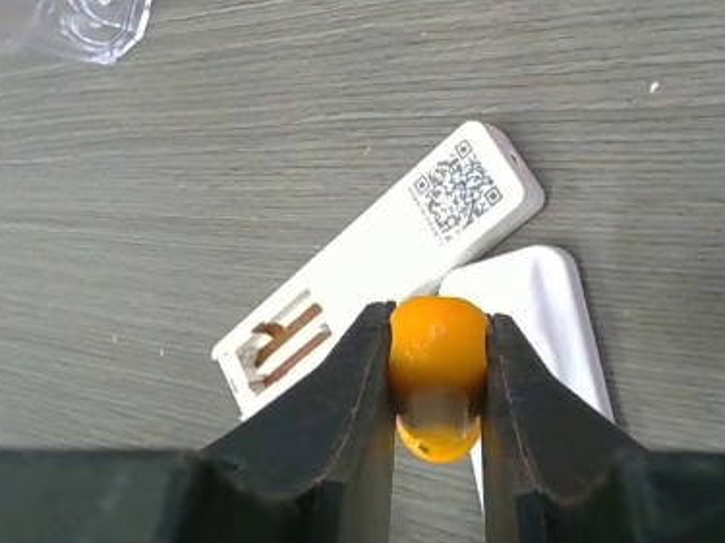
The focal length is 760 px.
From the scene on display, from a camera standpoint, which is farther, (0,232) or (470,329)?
(0,232)

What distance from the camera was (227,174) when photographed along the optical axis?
34.3 centimetres

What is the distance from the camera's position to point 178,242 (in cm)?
36.0

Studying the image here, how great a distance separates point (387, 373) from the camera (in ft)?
0.38

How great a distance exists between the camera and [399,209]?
264 mm

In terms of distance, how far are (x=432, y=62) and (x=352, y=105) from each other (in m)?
0.04

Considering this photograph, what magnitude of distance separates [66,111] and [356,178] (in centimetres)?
19.5

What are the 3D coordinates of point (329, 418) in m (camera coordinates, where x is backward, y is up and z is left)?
(-0.091, -0.017, 0.004)

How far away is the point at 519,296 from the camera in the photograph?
0.24 metres

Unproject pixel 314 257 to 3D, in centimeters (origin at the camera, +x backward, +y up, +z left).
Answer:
(-31.3, 0.6, 1.9)

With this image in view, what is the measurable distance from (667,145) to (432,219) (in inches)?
3.17

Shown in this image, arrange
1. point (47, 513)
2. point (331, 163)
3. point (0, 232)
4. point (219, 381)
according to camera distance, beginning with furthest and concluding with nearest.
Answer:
point (0, 232), point (219, 381), point (331, 163), point (47, 513)

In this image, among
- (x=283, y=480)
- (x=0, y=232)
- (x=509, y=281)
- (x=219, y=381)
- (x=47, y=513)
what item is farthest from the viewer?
(x=0, y=232)

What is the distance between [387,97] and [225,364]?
125mm

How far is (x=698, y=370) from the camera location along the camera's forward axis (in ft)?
0.73

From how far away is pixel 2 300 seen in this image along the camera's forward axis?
0.44 m

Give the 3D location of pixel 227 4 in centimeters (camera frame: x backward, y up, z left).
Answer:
(-34.5, 12.1, 6.1)

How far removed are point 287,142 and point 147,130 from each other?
0.09 m

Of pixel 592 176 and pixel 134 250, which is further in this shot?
pixel 134 250

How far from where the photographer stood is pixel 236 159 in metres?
0.34

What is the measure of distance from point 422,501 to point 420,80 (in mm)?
157

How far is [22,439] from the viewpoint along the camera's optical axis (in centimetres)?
43.1

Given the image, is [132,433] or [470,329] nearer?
[470,329]
